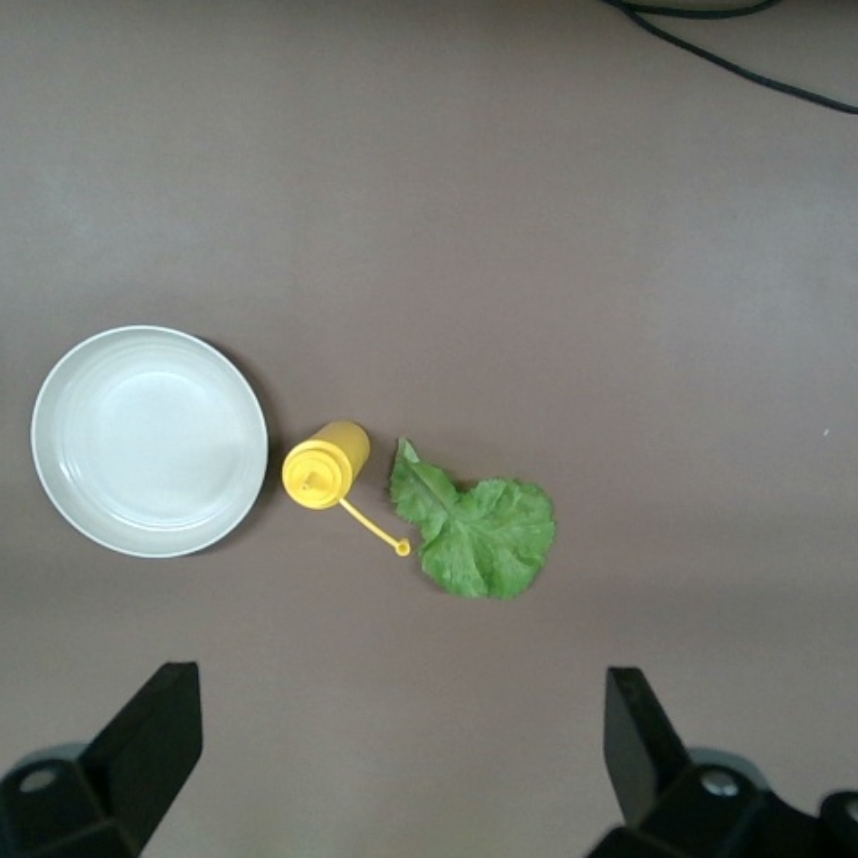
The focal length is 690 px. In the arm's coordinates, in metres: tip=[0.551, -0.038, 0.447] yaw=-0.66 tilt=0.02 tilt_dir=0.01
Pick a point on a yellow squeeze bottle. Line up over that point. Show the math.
Yellow squeeze bottle: pixel (320, 465)
Going straight down, the gripper lands at: (431, 446)
Offset right in the picture ≈ -0.071 m
Offset up in the picture ≈ 0.007 m (measured in the arm's xy plane; from this camera angle, the point appears below the landing spot)
Picture right, in the arm's axes = (cos(yaw), sin(yaw)) = (cos(-0.66), sin(-0.66)) = (0.790, -0.613)
Picture up, in the arm's axes = (-sin(yaw), cos(yaw)) = (0.613, 0.790)
Move = offset right × picture right + offset up × picture up = -0.071 × (0.790, -0.613) + 0.007 × (0.613, 0.790) = (-0.052, 0.049) m
New position = tip + move = (0.551, -0.038) + (-0.052, 0.049) = (0.499, 0.011) m
Distance to move = √((-0.052)² + 0.049²) = 0.071 m
Already lined up (within 0.02 m)? 0.071 ≥ 0.02, so no
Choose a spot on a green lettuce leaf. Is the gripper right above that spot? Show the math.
Green lettuce leaf: pixel (488, 535)
Going straight down, the gripper lands at: (431, 446)
Offset right in the picture ≈ 0.049 m
Offset up in the picture ≈ -0.077 m
Picture right, in the arm's axes = (cos(yaw), sin(yaw)) = (cos(-0.66), sin(-0.66)) = (0.790, -0.613)
Picture up, in the arm's axes = (-sin(yaw), cos(yaw)) = (0.613, 0.790)
Move = offset right × picture right + offset up × picture up = 0.049 × (0.790, -0.613) + (-0.077) × (0.613, 0.790) = (-0.008, -0.091) m
New position = tip + move = (0.551, -0.038) + (-0.008, -0.091) = (0.543, -0.129) m
Distance to move = √((-0.008)² + (-0.091)²) = 0.091 m
Lined up (within 0.02 m)? 0.091 ≥ 0.02, so no
